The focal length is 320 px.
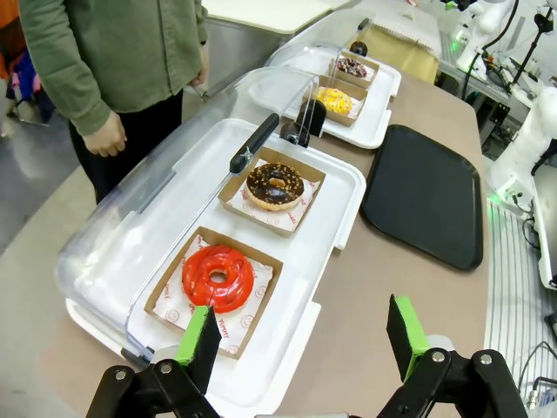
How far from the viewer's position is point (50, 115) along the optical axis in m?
1.726

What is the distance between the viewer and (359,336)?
41.1cm

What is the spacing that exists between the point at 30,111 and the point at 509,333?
2.703 meters

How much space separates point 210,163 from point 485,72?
215.8 centimetres

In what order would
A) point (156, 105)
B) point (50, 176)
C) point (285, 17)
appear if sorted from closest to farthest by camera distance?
point (156, 105)
point (285, 17)
point (50, 176)

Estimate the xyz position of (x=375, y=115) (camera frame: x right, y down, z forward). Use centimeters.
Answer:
(23.9, -24.2, 72.6)

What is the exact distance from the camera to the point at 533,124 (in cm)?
69.3

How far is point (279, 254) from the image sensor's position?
0.466 m

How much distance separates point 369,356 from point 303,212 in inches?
9.72

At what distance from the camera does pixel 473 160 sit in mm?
705

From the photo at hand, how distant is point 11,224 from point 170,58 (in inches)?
53.92

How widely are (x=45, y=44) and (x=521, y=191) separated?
1.280 metres

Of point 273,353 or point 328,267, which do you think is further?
point 328,267

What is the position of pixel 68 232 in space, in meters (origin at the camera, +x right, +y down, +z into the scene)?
(-1.003, 0.092, 1.273)

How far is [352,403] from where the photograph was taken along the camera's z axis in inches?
13.86

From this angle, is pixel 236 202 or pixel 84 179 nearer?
pixel 236 202

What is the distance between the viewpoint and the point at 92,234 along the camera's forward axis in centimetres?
28.0

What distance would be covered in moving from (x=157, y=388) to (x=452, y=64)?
2.009m

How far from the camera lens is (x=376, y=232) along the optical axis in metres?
0.522

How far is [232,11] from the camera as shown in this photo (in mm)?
1076

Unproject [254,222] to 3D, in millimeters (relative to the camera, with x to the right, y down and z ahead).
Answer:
(-37, 14, 486)

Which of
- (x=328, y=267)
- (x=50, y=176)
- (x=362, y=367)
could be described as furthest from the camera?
(x=50, y=176)

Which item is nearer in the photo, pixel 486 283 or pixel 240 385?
pixel 240 385
